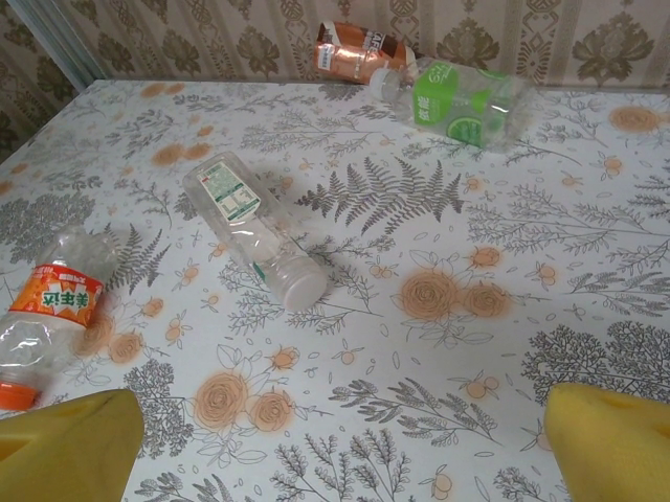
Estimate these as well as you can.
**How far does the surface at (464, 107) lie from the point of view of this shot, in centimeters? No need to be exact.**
36 cm.

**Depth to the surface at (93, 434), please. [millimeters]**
77 mm.

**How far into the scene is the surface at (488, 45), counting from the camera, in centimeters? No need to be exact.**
45 cm.

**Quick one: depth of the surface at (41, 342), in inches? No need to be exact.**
12 in.

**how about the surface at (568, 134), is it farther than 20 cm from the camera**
Yes.

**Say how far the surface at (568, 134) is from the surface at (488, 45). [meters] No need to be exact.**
0.14 m.

